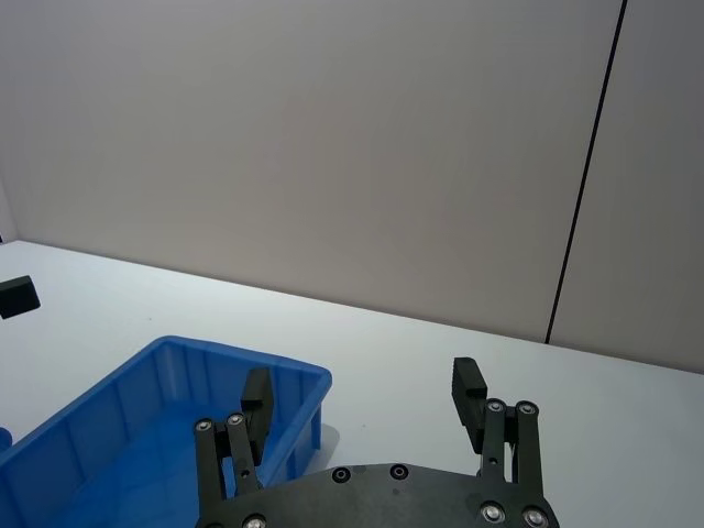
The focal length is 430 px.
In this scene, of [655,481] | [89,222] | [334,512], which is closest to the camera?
[334,512]

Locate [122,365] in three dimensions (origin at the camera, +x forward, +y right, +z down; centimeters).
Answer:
(37.1, -19.6, 8.7)

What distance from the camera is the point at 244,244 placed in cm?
66.7

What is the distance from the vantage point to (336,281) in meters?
0.635

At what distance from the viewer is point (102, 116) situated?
0.670 meters

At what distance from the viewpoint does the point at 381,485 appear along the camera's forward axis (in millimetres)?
101

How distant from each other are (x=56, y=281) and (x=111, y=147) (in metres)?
0.230

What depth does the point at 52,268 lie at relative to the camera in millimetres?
725

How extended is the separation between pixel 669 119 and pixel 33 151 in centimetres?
93.0

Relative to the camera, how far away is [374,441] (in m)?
0.390

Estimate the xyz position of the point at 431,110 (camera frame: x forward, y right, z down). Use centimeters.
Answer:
(50.6, 9.5, -18.0)

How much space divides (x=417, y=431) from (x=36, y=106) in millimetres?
778

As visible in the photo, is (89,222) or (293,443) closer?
(293,443)

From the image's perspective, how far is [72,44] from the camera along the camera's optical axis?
642 mm

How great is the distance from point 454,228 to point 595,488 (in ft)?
1.016

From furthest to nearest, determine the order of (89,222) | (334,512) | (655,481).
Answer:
(89,222), (655,481), (334,512)

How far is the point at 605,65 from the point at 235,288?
1.808 feet

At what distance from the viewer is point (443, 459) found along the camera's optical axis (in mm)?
374

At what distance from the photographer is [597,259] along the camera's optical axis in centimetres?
49.9

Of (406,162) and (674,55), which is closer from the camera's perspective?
(674,55)

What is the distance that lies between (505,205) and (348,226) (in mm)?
205

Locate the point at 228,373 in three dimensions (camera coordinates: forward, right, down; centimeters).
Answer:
(39.7, -11.2, 10.0)

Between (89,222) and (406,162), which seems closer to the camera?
(406,162)
